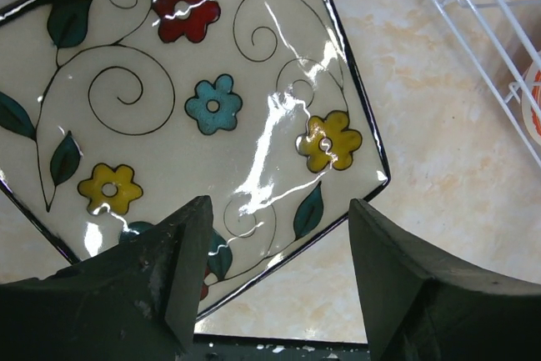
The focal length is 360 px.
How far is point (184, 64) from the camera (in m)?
0.210
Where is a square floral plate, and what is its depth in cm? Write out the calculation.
Position in the image: (155, 87)
Edges: (19, 207), (343, 33)
Apparent size = sqrt((343 - 19)^2 + (207 - 33)^2) = 368 px
True size: about 21.3 cm
Depth = focal length * true size / apparent size = 360 * 21.3 / 368 = 20.8 cm
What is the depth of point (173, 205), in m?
0.233
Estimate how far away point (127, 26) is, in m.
0.191
